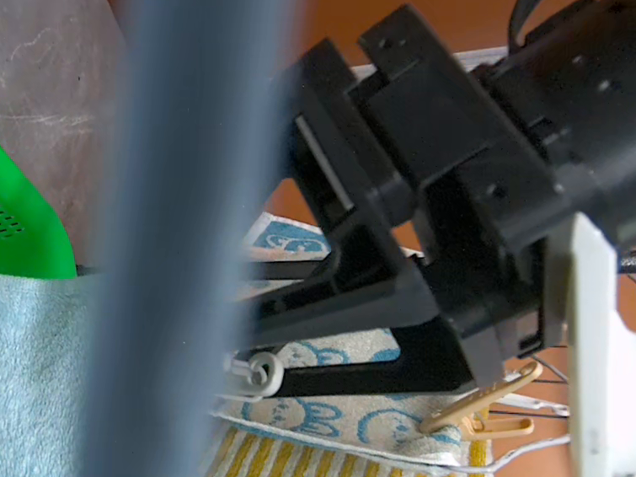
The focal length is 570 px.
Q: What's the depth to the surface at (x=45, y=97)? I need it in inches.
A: About 20.3 inches.
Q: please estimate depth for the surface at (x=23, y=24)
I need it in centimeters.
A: About 48.2 centimeters.
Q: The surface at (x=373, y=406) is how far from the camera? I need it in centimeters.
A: About 42.3 centimeters.
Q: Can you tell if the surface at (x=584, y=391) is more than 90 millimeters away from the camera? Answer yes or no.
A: Yes.
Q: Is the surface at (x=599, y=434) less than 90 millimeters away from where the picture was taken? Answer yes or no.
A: No.
